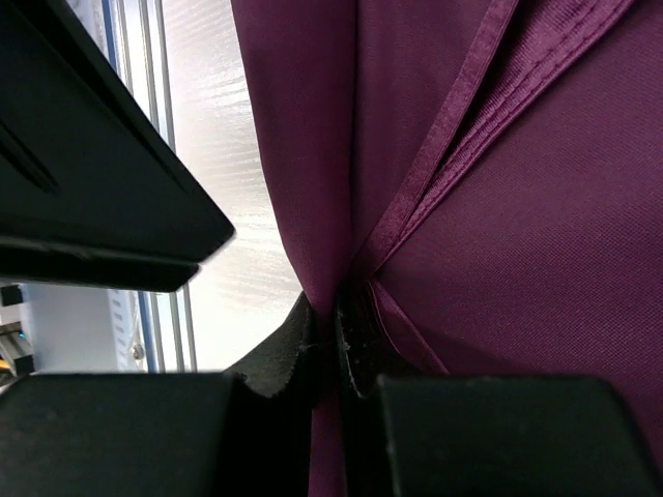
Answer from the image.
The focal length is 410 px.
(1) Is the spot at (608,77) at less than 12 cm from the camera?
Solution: yep
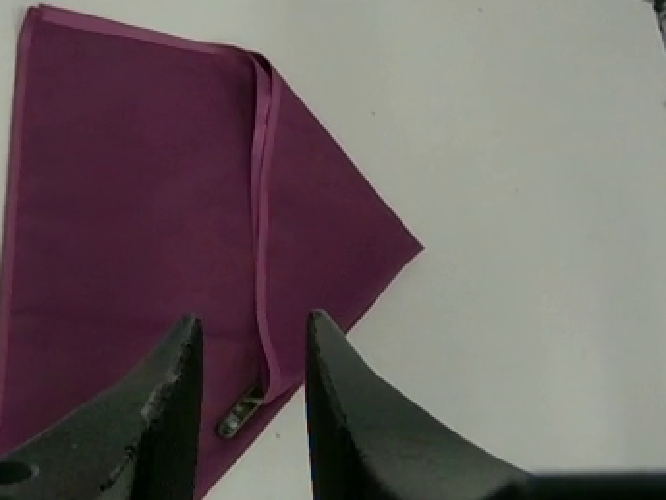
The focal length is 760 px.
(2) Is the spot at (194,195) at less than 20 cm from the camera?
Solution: nope
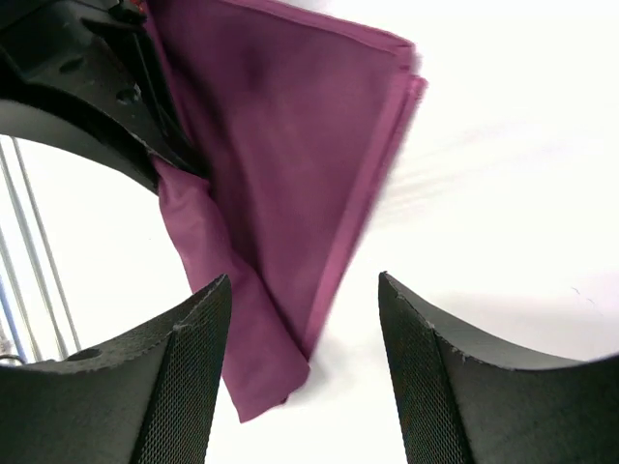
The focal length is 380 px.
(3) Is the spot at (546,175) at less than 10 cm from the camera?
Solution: nope
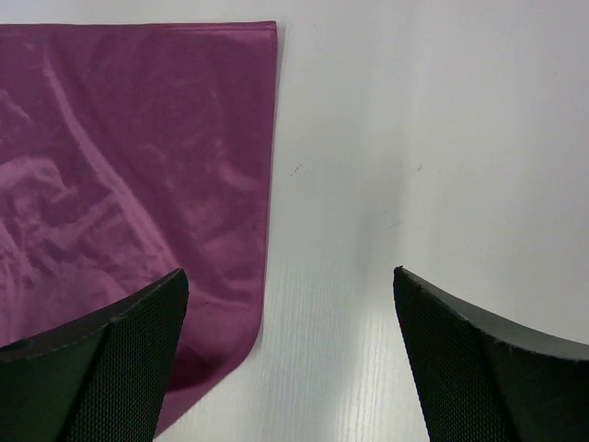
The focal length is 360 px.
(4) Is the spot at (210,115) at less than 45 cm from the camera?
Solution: yep
